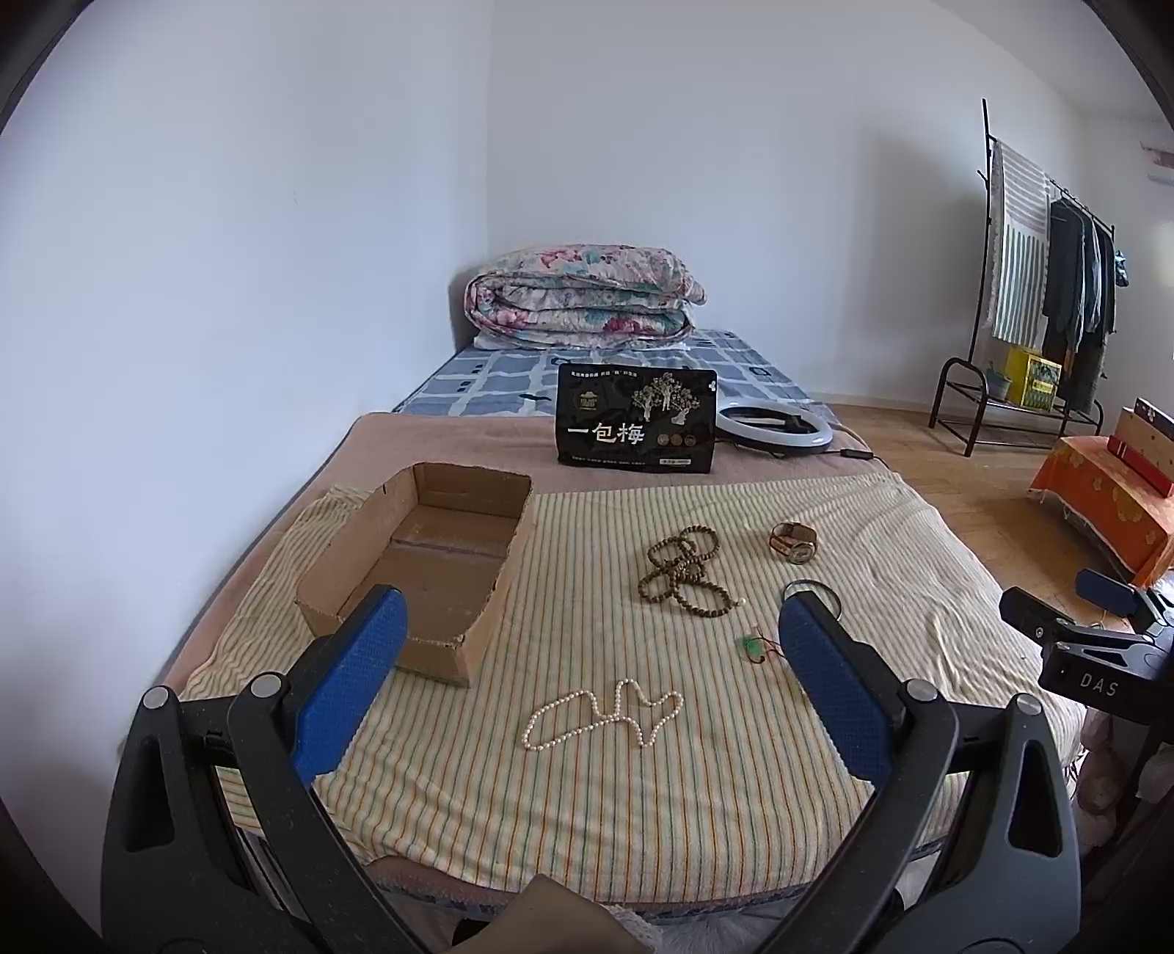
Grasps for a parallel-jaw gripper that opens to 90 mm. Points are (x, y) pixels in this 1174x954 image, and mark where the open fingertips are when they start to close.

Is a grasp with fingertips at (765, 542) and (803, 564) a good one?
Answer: No

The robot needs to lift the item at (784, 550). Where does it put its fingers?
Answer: [[759, 544], [822, 558]]

